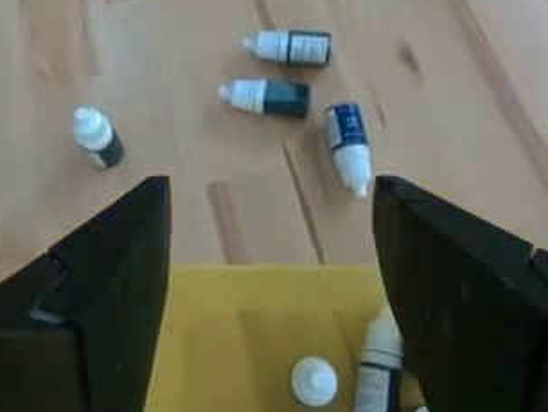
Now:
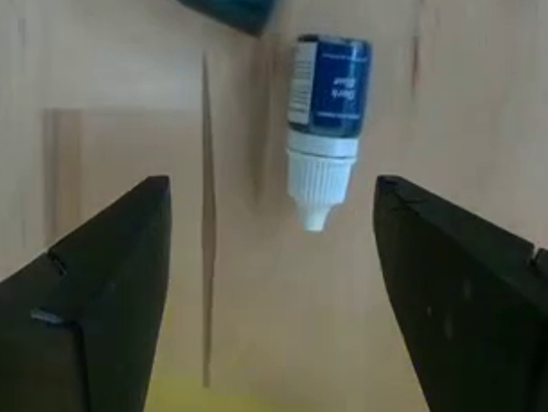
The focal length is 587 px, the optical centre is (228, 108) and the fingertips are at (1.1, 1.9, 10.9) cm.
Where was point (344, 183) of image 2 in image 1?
[368, 166]
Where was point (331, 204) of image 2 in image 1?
[366, 178]
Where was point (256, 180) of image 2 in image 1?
[326, 194]
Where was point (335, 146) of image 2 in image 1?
[357, 149]
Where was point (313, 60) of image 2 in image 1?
[334, 114]
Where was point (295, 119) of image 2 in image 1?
[334, 144]
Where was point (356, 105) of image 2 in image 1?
[360, 128]
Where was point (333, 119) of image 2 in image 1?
[352, 136]
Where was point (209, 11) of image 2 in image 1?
[279, 112]
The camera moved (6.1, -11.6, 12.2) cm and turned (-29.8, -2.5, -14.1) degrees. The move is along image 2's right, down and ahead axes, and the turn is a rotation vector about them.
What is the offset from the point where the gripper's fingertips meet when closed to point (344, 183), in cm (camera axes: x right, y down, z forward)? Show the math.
Match in image 1: (368, 166)
Lens distortion: small
Corrected for the turn = (368, 166) rotated by (29.8, 2.5, 14.1) degrees = (427, -112)
Parallax in y = -112 − 183 = -295 px
Pixels from centre = -112 − 108 = -220 px
Depth = (focal length × move down − pixels from centre × move ahead) / parallax = (587 × (-11.6) − (-220) × 12.2) / (-295) = (-6809.2 − (-2684)) / (-295) = -4125.2 / (-295) = 14.0 cm
Right of the camera = (x − centre x) × depth / focal length = (344 − 228) × 14.0 / 587 = 2.8 cm
Down from the camera = (y − centre y) × depth / focal length = (183 − 108) × 14.0 / 587 = 1.8 cm
From the fingertips = (right, down, depth) − fingertips = (2.8, 1.8, 14.0) − (1.1, 1.9, 10.9) = (1.7, -0.1, 3.1) cm
Would the fingertips close on that exact spot? no
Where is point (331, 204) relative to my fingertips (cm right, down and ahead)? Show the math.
Match in image 1: (366, 178)
Lens distortion: small
Corrected for the turn = (366, 178) rotated by (29.8, 2.5, 14.1) degrees = (420, -99)
Parallax in y = -99 − 204 = -303 px
Pixels from centre = -99 − 108 = -207 px
Depth = (focal length × move down − pixels from centre × move ahead) / parallax = (587 × (-11.6) − (-207) × 12.2) / (-303) = (-6809.2 − (-2525.4)) / (-303) = -4283.8 / (-303) = 14.1 cm
Right of the camera = (x − centre x) × depth / focal length = (331 − 228) × 14.1 / 587 = 2.5 cm
Down from the camera = (y − centre y) × depth / focal length = (204 − 108) × 14.1 / 587 = 2.3 cm
From the fingertips = (right, down, depth) − fingertips = (2.5, 2.3, 14.1) − (1.1, 1.9, 10.9) = (1.4, 0.4, 3.2) cm
Would the fingertips close on that exact spot? no
